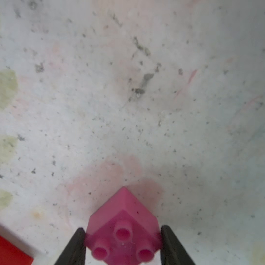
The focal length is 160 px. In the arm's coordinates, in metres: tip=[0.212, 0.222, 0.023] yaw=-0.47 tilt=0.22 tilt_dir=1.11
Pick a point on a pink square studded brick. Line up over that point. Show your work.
Pink square studded brick: pixel (123, 228)
Going straight down, the gripper lands at: (121, 236)
Offset right in the image ~ 0.001 m
Offset up in the image ~ 0.017 m
Image right, in the arm's axes = (cos(yaw), sin(yaw)) = (cos(-0.47), sin(-0.47)) = (0.892, -0.453)
Image up, in the arm's axes = (-sin(yaw), cos(yaw)) = (0.453, 0.892)
Move = offset right * image right + offset up * image up = 0.001 * (0.892, -0.453) + 0.017 * (0.453, 0.892) = (0.009, 0.015) m
Target = tip + move = (0.212, 0.222) + (0.009, 0.015) = (0.221, 0.237) m
Distance to move = sqrt(0.009**2 + 0.015**2) = 0.017 m
Lined up before the move (within 0.02 m)? 0.017 < 0.02, so yes
